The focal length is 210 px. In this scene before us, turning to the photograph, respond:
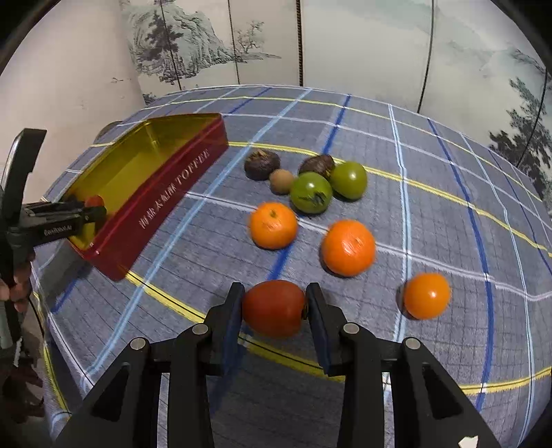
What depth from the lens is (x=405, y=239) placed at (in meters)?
0.168

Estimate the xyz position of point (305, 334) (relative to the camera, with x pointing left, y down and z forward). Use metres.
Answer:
(-0.021, 0.067, 0.129)

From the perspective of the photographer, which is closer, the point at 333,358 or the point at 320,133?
the point at 333,358

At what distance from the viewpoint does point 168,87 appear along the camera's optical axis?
3.756 ft

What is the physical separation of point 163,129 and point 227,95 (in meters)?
0.251

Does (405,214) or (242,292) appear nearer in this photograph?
(242,292)

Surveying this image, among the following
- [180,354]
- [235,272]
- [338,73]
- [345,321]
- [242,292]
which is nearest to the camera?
[180,354]

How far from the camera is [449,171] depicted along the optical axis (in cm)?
23.0

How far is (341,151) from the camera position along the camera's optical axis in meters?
0.253

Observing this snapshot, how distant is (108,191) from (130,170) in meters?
0.052

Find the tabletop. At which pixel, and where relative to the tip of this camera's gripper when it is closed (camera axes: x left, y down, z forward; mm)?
(448, 214), offset (-199, -59, 52)

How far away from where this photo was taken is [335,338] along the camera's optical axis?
0.237ft

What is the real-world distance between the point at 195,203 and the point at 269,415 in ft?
0.665

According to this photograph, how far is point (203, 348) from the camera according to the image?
0.069 metres

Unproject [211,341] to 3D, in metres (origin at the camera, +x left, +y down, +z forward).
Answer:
(0.024, 0.042, 0.073)

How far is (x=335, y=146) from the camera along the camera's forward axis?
262 millimetres

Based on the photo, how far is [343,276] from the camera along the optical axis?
0.501 feet

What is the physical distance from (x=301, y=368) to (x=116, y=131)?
2.235 ft
